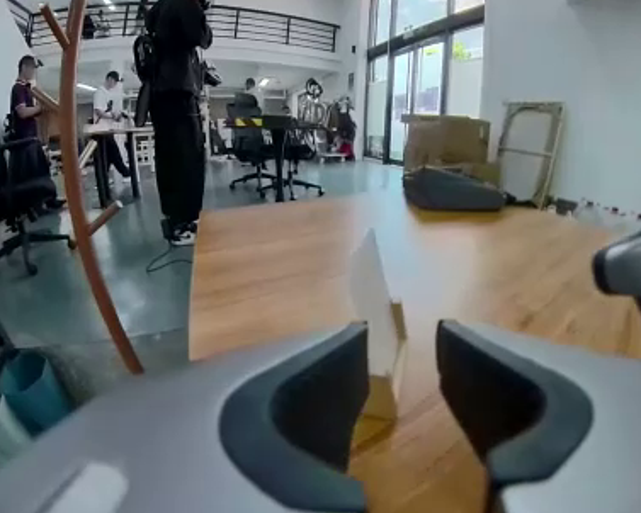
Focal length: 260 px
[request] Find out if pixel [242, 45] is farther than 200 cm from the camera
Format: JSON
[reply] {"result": true}
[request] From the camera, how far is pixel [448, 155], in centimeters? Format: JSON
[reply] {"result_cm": 227.7}
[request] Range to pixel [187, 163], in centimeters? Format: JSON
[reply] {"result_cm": 150.4}
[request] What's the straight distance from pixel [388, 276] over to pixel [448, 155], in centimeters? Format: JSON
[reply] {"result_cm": 245.4}
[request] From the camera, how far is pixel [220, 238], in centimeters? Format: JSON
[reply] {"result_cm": 57.8}
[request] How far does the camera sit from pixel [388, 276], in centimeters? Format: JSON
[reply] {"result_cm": 41.3}
